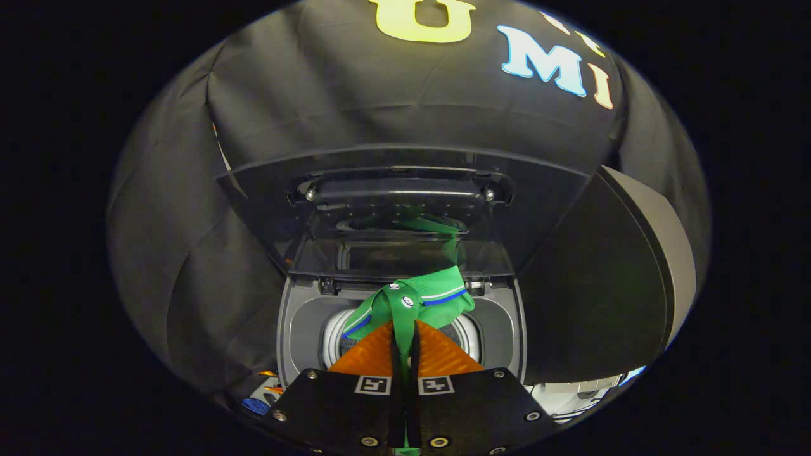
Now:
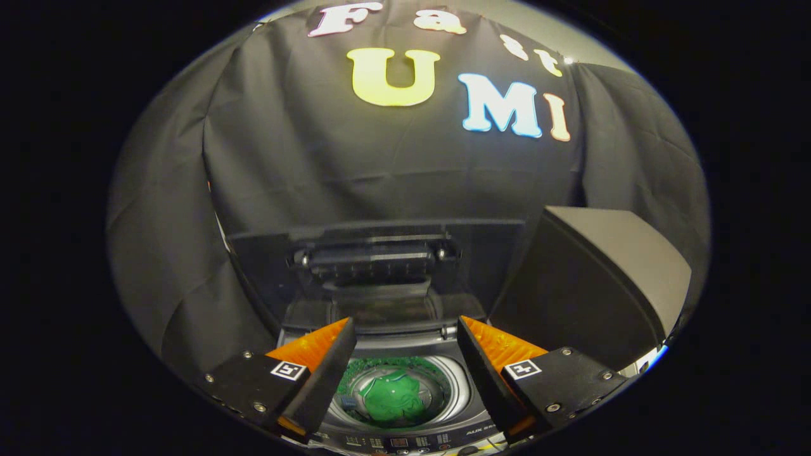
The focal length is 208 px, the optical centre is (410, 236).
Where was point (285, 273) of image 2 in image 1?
[287, 211]
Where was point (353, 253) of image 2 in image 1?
[374, 186]
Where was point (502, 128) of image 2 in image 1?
[544, 78]
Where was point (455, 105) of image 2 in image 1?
[493, 49]
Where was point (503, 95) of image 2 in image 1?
[546, 52]
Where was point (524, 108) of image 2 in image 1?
[568, 68]
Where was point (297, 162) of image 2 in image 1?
[312, 93]
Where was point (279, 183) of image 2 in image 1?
[291, 117]
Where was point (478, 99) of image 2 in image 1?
[519, 48]
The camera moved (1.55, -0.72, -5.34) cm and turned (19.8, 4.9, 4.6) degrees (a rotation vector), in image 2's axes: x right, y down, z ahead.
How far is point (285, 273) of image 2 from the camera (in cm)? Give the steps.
Same point in image 1: (287, 211)
Lens distortion: too large to triangulate
Depth by eye ≈ 22.9 cm
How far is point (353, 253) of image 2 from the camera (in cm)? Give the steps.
Same point in image 1: (374, 186)
Lens distortion: too large to triangulate
Depth by eye ≈ 22.1 cm
